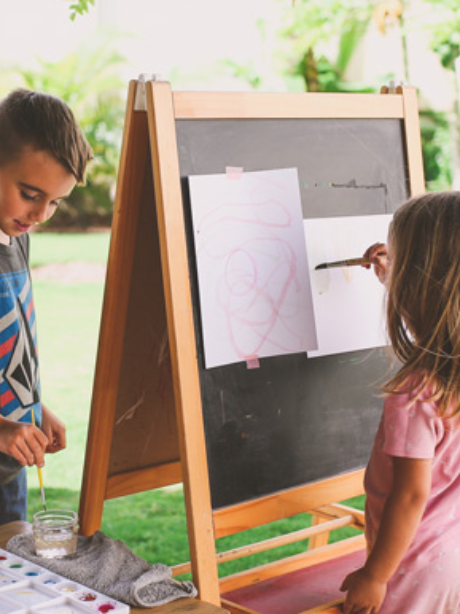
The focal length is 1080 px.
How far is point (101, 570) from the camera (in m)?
1.807
